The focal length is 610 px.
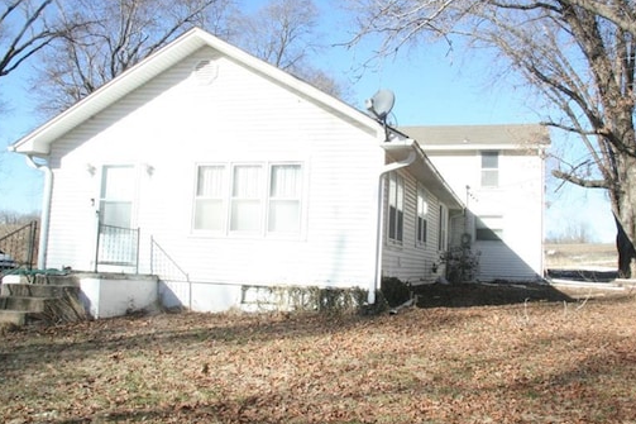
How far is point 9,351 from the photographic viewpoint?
806cm

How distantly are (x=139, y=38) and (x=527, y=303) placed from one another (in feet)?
78.3

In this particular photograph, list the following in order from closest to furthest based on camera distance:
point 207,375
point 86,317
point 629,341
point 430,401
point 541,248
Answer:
point 430,401
point 207,375
point 629,341
point 86,317
point 541,248

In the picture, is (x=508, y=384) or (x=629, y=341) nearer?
(x=508, y=384)

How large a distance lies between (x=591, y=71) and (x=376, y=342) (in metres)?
9.51

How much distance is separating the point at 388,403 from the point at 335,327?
12.5ft

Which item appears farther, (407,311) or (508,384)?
(407,311)

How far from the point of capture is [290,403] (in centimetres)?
556

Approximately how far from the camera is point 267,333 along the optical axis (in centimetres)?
884

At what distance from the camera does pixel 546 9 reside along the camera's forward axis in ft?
46.8

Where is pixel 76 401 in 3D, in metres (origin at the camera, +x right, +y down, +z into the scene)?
(-2.24, 1.76, 5.84)

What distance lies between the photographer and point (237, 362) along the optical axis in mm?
7128

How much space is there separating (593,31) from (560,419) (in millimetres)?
11687

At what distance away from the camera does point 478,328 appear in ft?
29.2

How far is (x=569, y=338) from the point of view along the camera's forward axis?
799cm

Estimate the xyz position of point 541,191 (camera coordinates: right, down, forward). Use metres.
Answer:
(8.81, -0.79, 23.50)

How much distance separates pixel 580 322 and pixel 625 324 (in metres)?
0.65

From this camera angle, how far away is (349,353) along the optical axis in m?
7.37

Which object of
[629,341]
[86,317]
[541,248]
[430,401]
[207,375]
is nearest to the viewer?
[430,401]

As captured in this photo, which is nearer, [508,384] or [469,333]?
[508,384]

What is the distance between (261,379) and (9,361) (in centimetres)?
326

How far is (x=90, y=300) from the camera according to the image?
33.7ft

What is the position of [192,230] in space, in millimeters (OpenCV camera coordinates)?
(-2338, 353, 11548)
